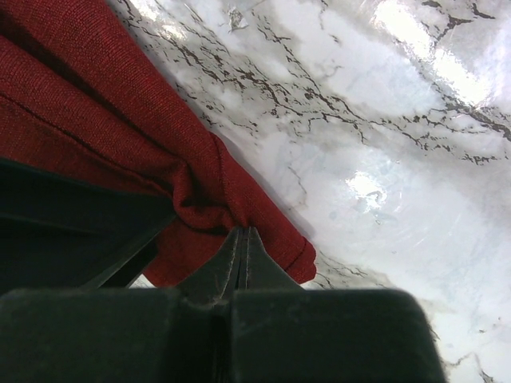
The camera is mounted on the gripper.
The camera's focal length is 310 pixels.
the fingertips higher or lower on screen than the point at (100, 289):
Higher.
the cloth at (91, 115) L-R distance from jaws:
0.069 metres to the left.
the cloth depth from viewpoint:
0.140 metres.
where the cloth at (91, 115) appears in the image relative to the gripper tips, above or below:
Above.
